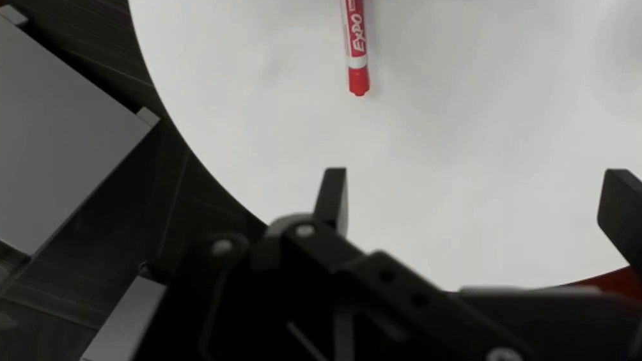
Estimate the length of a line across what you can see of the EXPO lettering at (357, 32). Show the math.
True span ≈ 3.2 cm
Opposite edges: (356, 12), (359, 51)
Span in pixels = √((359 - 356)² + (51 - 12)²) = 39 px
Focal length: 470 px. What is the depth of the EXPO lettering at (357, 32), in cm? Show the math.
Distance from the camera = focal length × true span / span in pixels = 470 × 3.2 / 39 = 38.6 cm
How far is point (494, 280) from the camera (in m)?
0.560
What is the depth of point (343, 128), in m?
0.464
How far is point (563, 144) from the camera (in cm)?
44.7
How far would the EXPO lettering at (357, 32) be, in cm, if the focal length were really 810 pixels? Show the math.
Distance from the camera = focal length × true span / span in pixels = 810 × 3.2 / 39 = 66.5 cm
